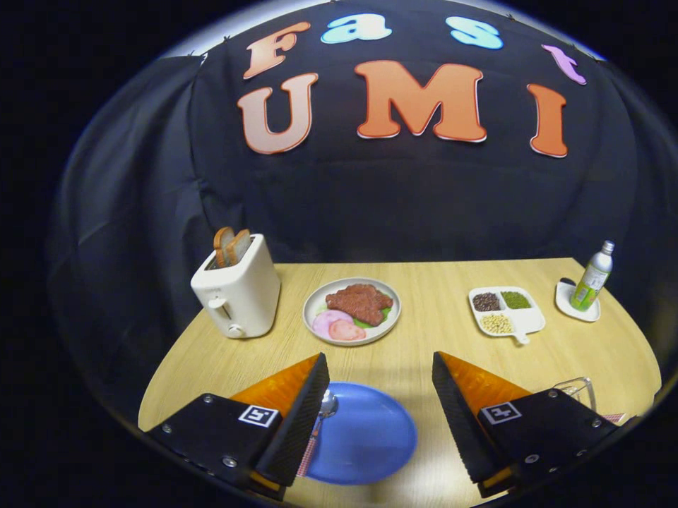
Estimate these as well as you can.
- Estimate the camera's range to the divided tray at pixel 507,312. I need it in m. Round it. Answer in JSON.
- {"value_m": 0.35}
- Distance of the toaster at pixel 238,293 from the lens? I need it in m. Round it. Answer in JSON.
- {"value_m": 0.38}
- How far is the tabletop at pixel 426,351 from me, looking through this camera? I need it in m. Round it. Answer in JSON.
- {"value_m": 0.34}
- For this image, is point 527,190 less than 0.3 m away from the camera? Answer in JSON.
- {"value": false}
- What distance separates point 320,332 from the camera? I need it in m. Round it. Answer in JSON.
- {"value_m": 0.41}
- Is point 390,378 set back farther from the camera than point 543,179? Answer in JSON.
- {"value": false}
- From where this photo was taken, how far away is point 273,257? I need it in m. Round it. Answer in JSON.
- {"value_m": 0.86}
